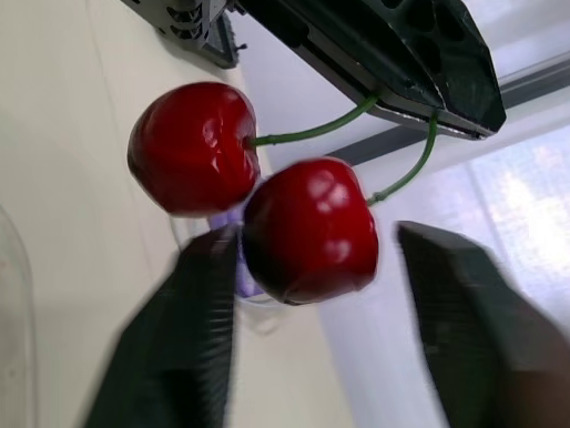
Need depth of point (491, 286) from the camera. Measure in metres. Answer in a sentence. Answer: The z-distance from the camera to point (491, 286) is 0.067 metres.
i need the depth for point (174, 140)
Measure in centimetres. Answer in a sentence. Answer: From the lens, point (174, 140) is about 8.7 centimetres away.
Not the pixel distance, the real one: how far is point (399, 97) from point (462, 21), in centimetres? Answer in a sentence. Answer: Point (399, 97) and point (462, 21) are 2.2 centimetres apart.
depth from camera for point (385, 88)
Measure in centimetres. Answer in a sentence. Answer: The distance between the lens and point (385, 88) is 8.5 centimetres.
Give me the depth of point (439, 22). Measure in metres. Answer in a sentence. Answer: Point (439, 22) lies at roughly 0.089 metres from the camera.
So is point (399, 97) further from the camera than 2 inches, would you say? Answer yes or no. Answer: yes
